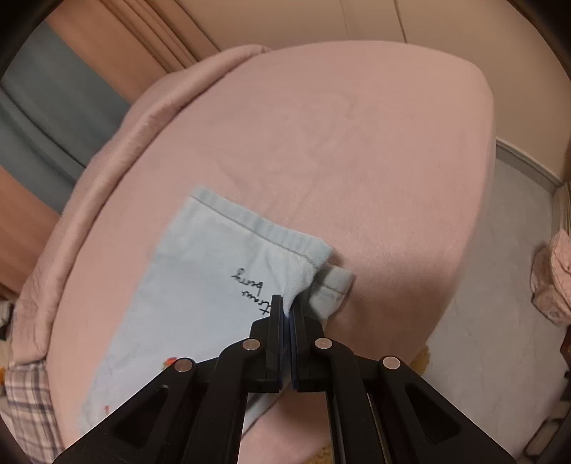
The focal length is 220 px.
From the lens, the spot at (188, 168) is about 0.285 m away.
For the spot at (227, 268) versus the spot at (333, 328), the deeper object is the spot at (227, 268).
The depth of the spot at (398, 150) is 0.148 m.
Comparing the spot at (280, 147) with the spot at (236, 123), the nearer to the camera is the spot at (280, 147).
